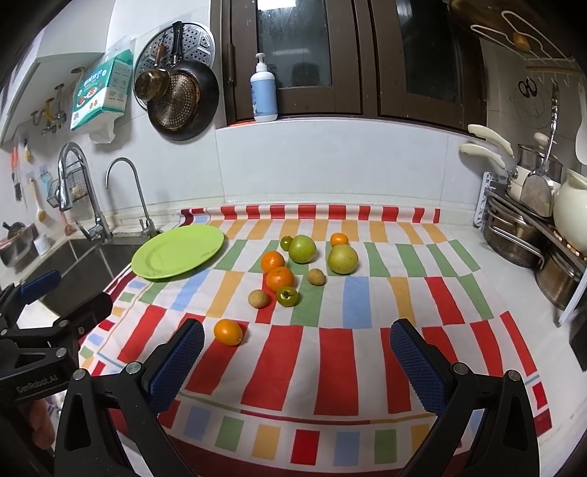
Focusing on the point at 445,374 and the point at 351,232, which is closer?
the point at 445,374

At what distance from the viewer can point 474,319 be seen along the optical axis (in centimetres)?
25.1

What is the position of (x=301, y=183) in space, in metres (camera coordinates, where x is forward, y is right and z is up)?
(0.545, 0.010, 0.172)

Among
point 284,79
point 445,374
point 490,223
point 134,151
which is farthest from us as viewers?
point 134,151

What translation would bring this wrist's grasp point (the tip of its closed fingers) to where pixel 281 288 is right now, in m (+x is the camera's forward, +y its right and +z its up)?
(0.182, -0.022, -0.014)

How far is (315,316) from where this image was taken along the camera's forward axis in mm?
298

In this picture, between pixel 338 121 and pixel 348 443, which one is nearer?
pixel 348 443

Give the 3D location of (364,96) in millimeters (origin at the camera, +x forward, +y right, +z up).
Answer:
(459, 172, 399)

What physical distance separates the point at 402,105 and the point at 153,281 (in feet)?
2.325

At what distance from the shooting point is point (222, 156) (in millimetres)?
526

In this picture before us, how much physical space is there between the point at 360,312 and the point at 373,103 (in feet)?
1.656

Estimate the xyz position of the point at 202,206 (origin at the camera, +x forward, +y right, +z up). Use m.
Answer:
(0.593, -0.266, 0.131)

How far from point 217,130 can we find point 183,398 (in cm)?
56.4

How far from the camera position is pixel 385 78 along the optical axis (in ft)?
1.373

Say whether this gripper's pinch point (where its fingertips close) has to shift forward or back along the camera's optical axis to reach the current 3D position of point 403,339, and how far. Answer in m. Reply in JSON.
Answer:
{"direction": "back", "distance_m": 0.040}

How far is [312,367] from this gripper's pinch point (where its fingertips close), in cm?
13.8

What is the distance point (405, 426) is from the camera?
154mm

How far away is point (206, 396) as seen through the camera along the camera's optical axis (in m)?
0.196

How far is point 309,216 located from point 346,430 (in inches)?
18.83

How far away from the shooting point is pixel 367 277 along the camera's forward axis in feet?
1.178

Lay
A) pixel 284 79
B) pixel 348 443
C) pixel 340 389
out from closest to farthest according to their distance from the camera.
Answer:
pixel 348 443 < pixel 340 389 < pixel 284 79

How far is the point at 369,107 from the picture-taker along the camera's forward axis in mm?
474

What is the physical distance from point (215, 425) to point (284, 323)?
15.9 cm

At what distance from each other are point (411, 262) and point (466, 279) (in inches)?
4.56

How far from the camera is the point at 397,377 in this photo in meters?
0.206

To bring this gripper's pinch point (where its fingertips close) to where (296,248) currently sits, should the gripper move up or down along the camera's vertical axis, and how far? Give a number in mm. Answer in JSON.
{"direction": "up", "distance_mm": 43}

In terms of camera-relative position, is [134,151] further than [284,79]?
Yes
